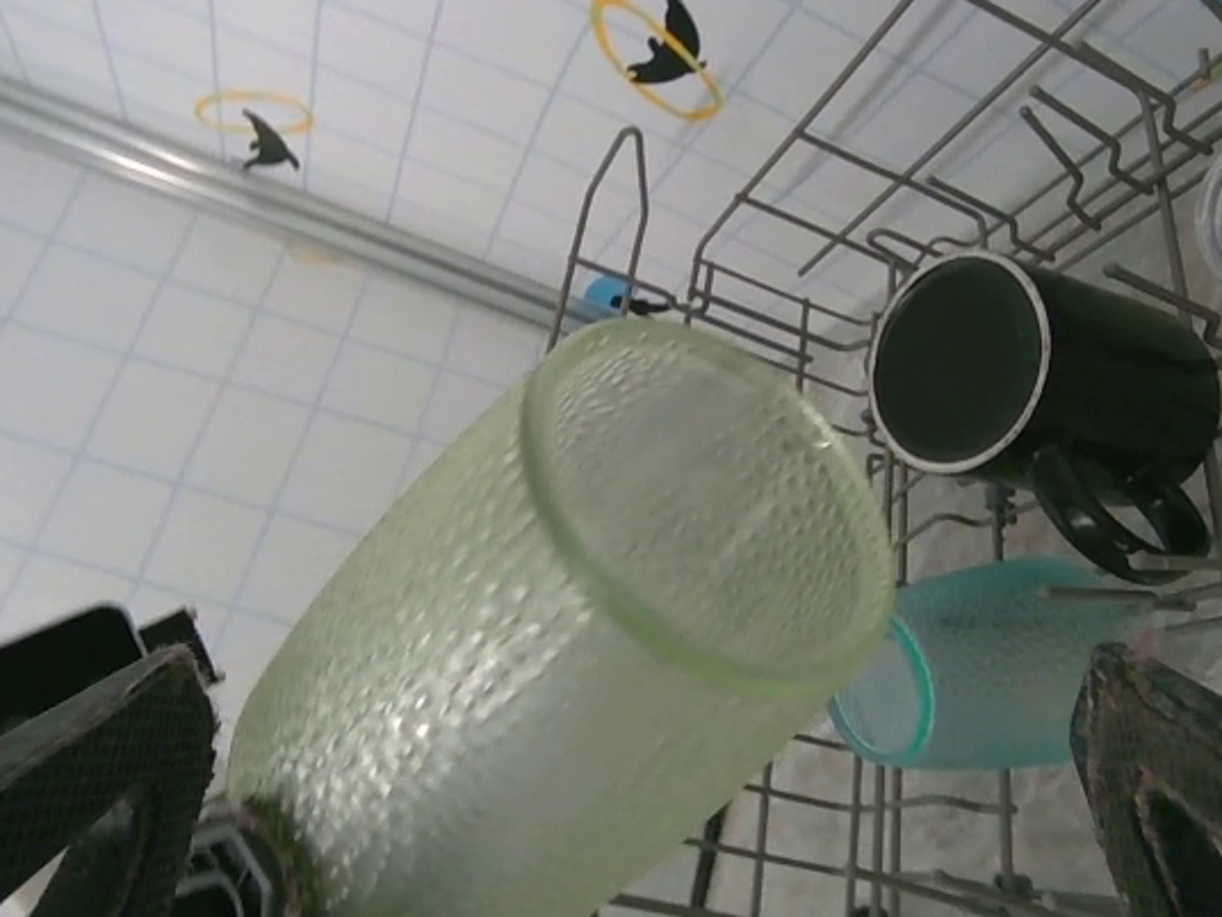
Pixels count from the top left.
### If you listed the objects in the order a Hebrew reader scans a line, which comes first, the pale green pebbled cup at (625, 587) or the black mug?
the black mug

### To shove the black mug toward the middle of the image, which side of it do you press on, left or right?
right

